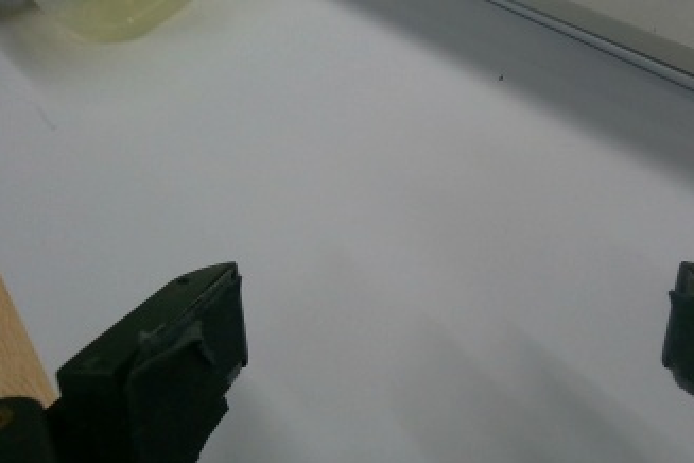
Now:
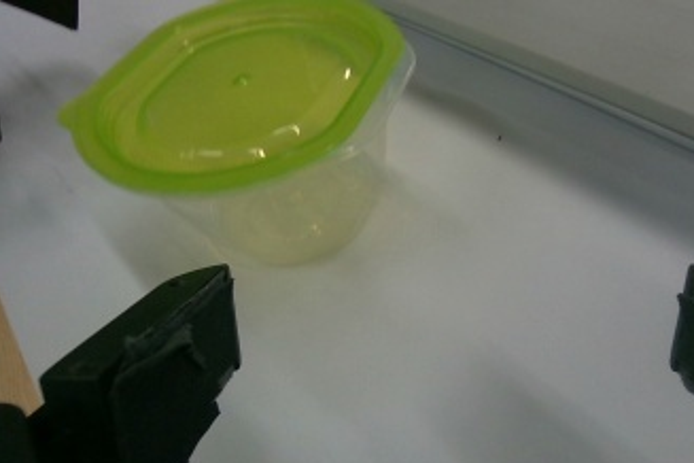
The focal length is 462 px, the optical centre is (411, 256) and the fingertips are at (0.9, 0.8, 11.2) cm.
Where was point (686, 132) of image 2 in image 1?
[692, 72]
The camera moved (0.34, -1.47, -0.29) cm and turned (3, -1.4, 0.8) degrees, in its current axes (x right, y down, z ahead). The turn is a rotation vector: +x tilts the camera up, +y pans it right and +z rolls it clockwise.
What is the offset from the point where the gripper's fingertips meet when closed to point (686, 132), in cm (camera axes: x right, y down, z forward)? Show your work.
Same point in image 1: (692, 72)
Lens distortion: small
Corrected for the turn = (692, 72) rotated by (-3, 1.4, -0.8) degrees = (700, 93)
Disparity in y = 93 - 132 = -39 px
Pixels from centre = 93 - 256 = -163 px
Depth = (focal length · move down - pixels from centre · move ahead) / disparity = (462 · (-1.47) - (-163) · (-0.29)) / (-39) = (-679.14 - 47.27) / (-39) = -726.41 / (-39) = 18.6 cm
Right of the camera = (x - centre x) · depth / focal length = (686 - 411) · 18.6 / 462 = 11.1 cm
Down from the camera = (y - centre y) · depth / focal length = (132 - 256) · 18.6 / 462 = -5.0 cm
From the fingertips = (right, down, depth) - fingertips = (11.1, -5.0, 18.6) - (0.9, 0.8, 11.2) = (10.2, -5.8, 7.4) cm
If I closed now, would that point be between the fingertips? no
